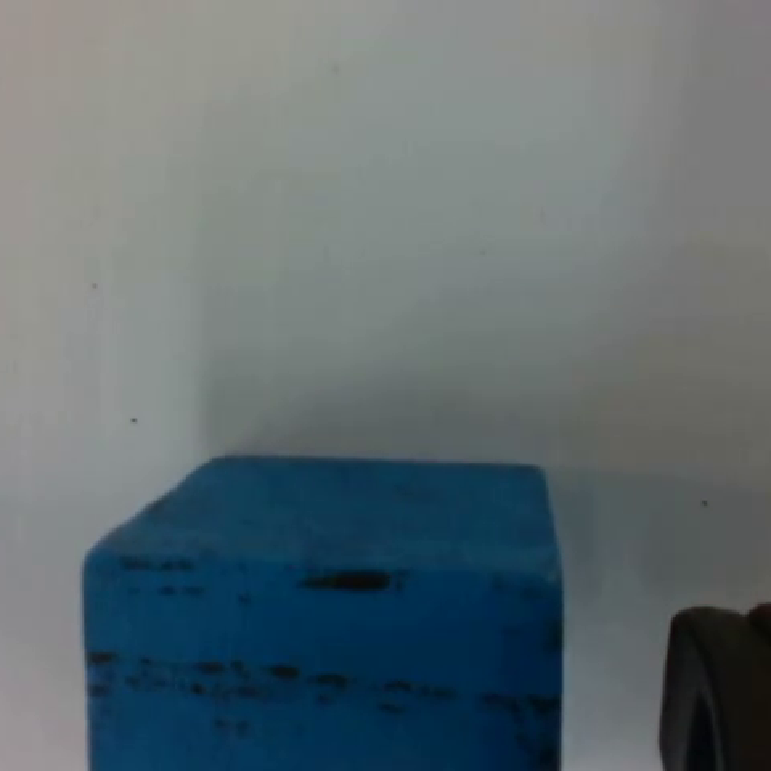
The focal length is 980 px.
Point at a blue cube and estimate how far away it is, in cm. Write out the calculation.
Pixel: (326, 619)
Edge pixels: (84, 613), (562, 613)
Span in the image = 562 − 84 = 478 px
Actual span ≈ 5.1 cm
Distance from the camera = focal length × actual span ÷ span in the image = 980 × 5.1 ÷ 478 = 10.5 cm
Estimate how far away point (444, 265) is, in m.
0.144
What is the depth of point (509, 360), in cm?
14.5
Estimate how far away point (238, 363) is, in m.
0.152
